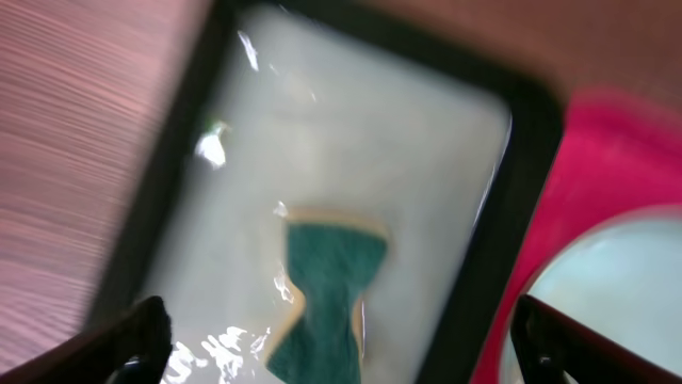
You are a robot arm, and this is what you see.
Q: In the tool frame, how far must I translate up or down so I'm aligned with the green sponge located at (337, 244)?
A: down by 2.9 cm
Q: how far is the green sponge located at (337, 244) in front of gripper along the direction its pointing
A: 7.7 cm
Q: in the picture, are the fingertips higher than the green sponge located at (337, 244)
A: no
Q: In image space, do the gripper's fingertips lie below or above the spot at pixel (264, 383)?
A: above
